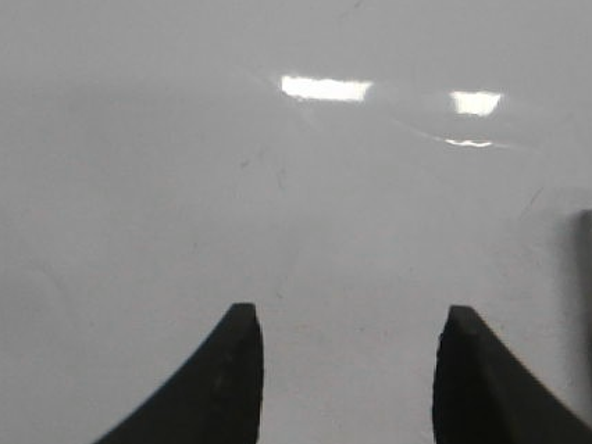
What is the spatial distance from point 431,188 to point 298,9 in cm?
8.3

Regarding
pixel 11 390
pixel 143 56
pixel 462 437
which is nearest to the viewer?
pixel 462 437

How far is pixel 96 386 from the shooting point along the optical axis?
0.871 ft

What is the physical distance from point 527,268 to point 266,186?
0.107m

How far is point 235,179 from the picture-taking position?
253mm

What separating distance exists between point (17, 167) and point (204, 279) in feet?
0.249

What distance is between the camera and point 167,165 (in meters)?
0.251

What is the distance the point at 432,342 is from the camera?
26.9 cm

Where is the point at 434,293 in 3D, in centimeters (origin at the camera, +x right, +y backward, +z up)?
(5.4, -26.5, -2.8)

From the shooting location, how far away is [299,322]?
0.868ft

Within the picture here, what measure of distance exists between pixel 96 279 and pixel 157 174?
44 mm

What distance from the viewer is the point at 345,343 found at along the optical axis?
26.7 cm

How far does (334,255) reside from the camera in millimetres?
260

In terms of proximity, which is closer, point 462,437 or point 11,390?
point 462,437

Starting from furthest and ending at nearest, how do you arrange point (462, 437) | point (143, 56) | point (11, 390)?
1. point (11, 390)
2. point (143, 56)
3. point (462, 437)

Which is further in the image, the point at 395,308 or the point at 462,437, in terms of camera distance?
the point at 395,308

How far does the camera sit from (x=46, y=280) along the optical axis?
257 millimetres

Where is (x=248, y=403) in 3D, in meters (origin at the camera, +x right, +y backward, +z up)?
(-0.006, -0.099, -0.025)

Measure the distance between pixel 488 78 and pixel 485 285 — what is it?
3.17 inches

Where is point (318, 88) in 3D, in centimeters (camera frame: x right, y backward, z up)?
(0.8, -24.8, 4.9)

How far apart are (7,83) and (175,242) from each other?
3.10 inches

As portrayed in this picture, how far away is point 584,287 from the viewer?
269 millimetres
